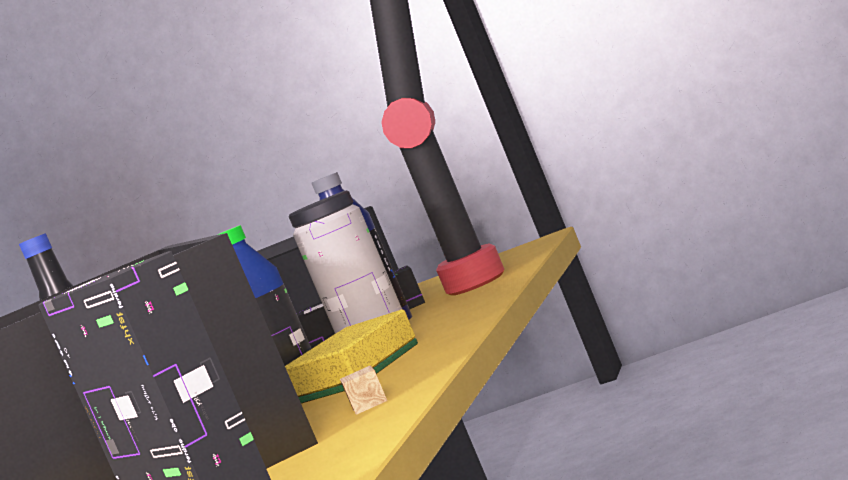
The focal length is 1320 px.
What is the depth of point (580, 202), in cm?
395.7
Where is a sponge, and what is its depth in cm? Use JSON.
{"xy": [351, 354], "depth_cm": 113.9}
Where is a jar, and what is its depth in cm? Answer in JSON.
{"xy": [343, 261], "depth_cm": 127.0}
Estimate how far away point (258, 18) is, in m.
4.046
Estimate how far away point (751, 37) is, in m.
3.781
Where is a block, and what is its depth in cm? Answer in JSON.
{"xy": [363, 389], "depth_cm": 102.7}
